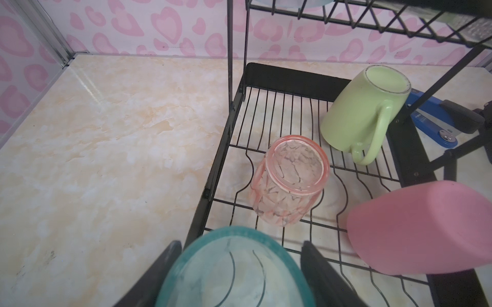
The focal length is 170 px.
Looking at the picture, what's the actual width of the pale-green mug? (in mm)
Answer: about 75 millimetres
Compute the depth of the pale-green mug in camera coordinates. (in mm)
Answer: about 235 millimetres
